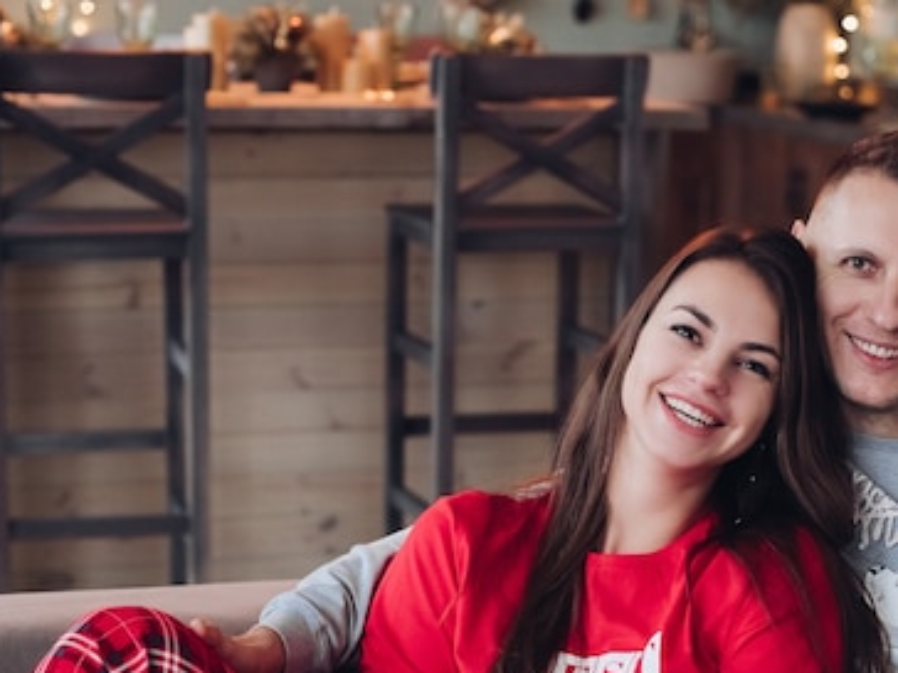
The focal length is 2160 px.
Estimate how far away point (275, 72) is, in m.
4.281
